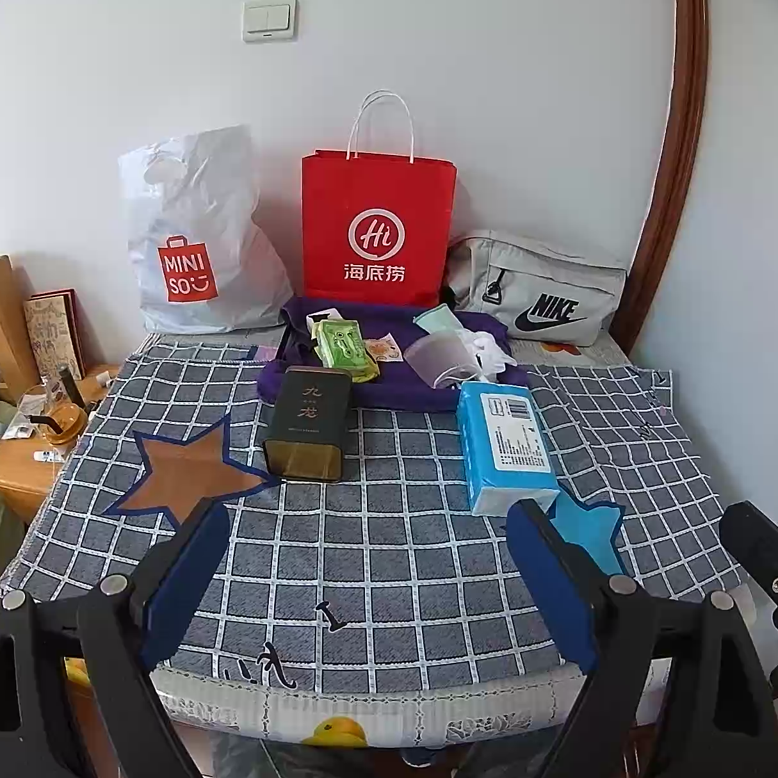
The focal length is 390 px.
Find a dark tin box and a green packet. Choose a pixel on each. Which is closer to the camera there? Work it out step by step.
Dark tin box: at (308, 424), depth: about 39.0 cm
Green packet: at (343, 344), depth: about 49.5 cm
Compare the depths: 39.0 < 49.5
Closer: dark tin box
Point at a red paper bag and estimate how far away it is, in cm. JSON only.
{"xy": [377, 232], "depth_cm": 55.9}
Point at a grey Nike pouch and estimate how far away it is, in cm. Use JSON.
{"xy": [540, 296], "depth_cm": 60.9}
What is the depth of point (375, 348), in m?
0.59
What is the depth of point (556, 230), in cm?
67.4
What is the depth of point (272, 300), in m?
0.60
